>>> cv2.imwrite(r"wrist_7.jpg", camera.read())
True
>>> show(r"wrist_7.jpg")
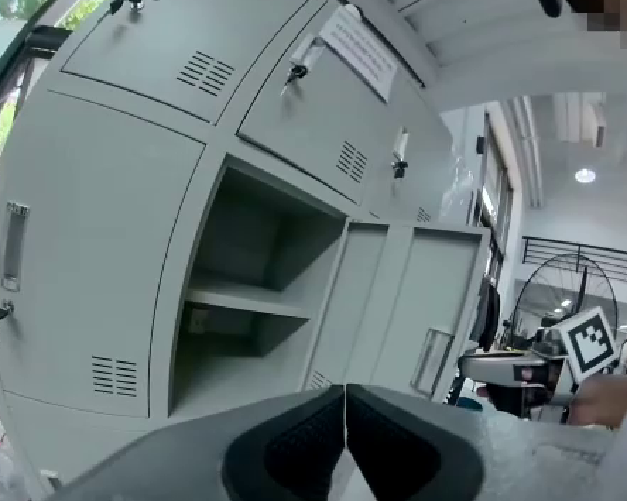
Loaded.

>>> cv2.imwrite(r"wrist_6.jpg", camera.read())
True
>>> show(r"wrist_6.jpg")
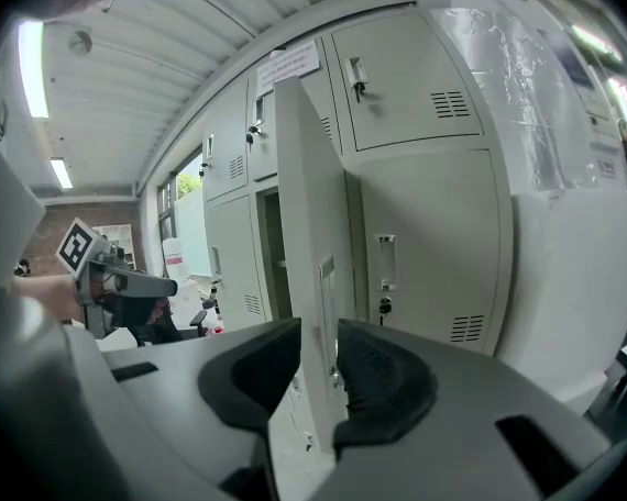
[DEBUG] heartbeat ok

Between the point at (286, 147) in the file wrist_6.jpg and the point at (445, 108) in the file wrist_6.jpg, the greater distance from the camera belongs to the point at (445, 108) in the file wrist_6.jpg.
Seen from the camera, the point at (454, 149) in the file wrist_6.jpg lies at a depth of 8 in.
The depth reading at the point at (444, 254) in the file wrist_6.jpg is 10 in.
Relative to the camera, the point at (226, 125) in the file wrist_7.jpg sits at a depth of 12 in.
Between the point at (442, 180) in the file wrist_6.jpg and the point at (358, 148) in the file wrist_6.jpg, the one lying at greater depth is the point at (358, 148) in the file wrist_6.jpg.
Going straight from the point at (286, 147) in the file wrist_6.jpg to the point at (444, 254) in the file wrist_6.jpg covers 12 in.
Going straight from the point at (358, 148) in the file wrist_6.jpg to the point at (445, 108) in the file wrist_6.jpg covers 8 in.
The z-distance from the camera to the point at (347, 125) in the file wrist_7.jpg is 16 in.
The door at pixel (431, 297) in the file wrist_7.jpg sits 11 in from the camera.
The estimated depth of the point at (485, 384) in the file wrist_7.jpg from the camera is 8 in.
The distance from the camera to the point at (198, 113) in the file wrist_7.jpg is 11 in.
